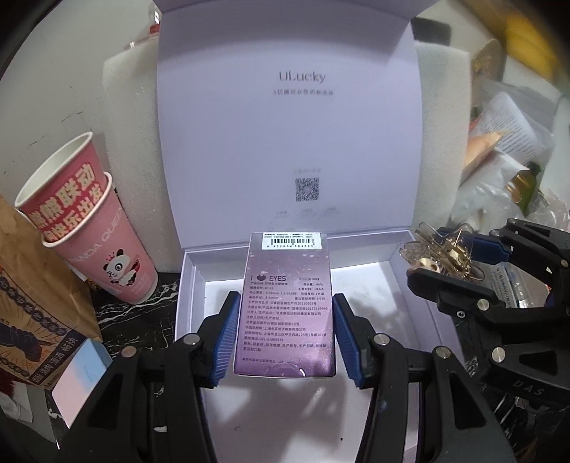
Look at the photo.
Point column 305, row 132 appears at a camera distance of 14.9 cm.
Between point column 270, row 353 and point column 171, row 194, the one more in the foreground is point column 270, row 353.
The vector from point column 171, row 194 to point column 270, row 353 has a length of 14.1 cm.
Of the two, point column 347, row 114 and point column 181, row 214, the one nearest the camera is point column 347, row 114.
